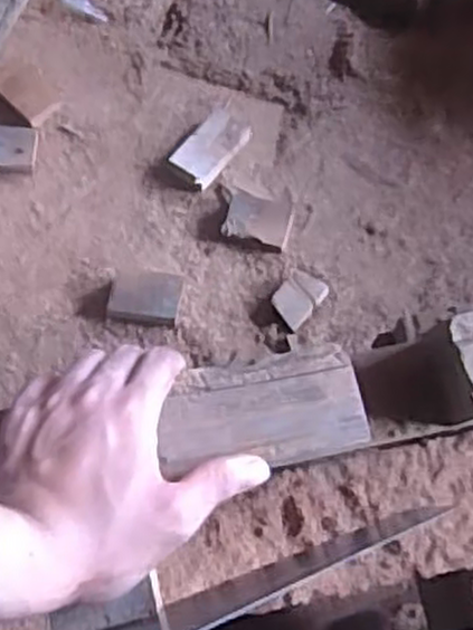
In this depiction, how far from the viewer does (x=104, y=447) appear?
0.378 meters

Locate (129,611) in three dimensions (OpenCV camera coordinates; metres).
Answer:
(-0.047, 0.124, 0.388)

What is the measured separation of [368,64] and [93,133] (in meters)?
0.328

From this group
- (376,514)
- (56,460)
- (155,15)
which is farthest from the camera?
(155,15)

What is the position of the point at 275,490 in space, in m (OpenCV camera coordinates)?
(0.022, 0.098, 0.510)

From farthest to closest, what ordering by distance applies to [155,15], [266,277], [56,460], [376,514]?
[155,15], [266,277], [376,514], [56,460]

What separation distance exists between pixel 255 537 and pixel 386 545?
73mm

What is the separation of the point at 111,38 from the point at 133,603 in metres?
0.743

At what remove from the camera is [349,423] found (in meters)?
0.424

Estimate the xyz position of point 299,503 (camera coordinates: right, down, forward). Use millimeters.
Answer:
(35, 104, 508)

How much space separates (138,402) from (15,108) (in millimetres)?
618

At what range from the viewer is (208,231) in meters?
0.891

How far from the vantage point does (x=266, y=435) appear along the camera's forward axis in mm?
424

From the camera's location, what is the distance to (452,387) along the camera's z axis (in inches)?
19.15

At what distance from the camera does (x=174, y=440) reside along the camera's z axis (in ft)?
1.384

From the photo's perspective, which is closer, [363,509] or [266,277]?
[363,509]

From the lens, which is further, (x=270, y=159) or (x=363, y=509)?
(x=270, y=159)

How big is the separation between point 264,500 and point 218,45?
607mm

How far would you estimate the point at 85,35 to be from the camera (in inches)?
37.96

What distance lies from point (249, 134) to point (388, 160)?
155 mm

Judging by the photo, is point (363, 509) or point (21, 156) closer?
point (363, 509)

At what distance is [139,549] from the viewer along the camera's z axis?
0.372 m

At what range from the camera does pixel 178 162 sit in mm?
877
